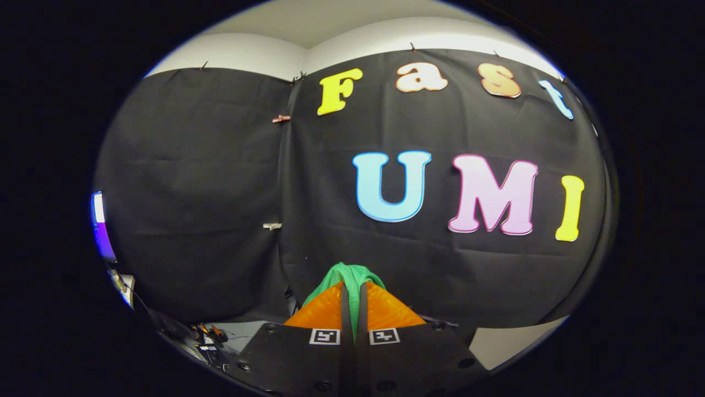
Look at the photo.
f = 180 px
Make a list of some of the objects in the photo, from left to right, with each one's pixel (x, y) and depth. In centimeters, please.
1. yellow letter F: [336, 85]; 81.2 cm
2. blue letter U: [370, 202]; 75.6 cm

